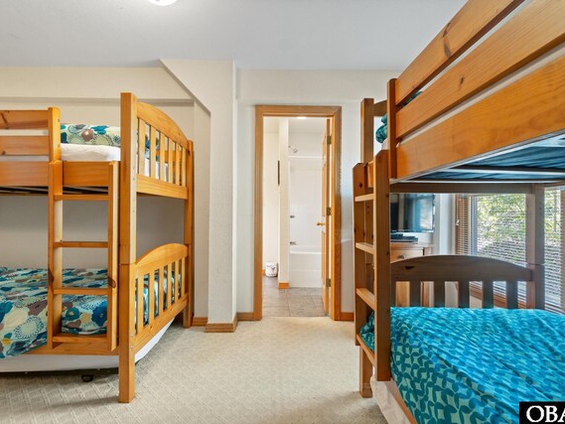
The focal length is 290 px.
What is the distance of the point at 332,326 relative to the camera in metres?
2.55

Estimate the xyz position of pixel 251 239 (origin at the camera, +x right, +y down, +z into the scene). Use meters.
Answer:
(-0.29, 0.26, 2.69)

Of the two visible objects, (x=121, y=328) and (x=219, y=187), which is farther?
(x=219, y=187)

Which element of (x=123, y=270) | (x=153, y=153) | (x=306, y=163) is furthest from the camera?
(x=306, y=163)

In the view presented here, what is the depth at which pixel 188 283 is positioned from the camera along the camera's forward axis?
2.51m

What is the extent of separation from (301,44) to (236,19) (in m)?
0.55

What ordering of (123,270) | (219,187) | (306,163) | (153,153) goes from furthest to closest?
(306,163)
(219,187)
(153,153)
(123,270)

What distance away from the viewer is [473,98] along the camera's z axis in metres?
0.75

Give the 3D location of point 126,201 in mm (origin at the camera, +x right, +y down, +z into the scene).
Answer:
(-818, -57, 1478)

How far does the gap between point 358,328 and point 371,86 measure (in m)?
2.16

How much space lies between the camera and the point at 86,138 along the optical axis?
71.5 inches

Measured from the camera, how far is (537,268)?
1.57 meters

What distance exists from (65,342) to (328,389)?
142cm

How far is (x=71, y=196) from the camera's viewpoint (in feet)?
4.69

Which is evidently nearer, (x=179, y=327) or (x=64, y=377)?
(x=64, y=377)

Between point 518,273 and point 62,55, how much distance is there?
3.65 m

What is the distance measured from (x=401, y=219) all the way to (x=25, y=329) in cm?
276

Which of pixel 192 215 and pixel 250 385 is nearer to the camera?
pixel 250 385

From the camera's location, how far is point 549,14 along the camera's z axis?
0.50 m

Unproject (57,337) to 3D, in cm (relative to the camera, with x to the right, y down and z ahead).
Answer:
(-115, 64, 143)

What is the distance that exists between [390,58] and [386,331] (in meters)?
2.28

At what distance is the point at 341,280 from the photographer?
8.86ft

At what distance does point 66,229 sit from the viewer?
2.62m
